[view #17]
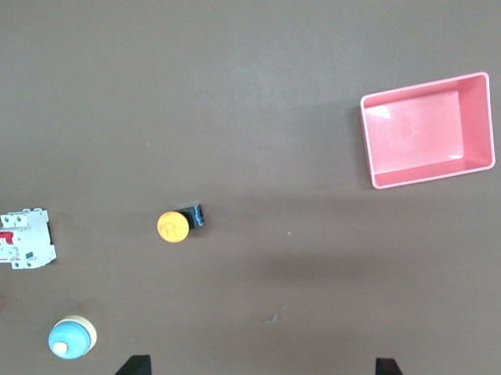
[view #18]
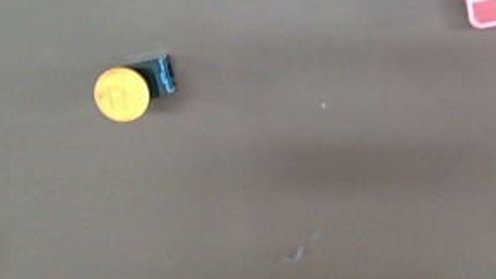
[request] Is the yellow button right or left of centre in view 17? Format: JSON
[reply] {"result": "left"}
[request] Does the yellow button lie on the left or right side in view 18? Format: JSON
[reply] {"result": "left"}
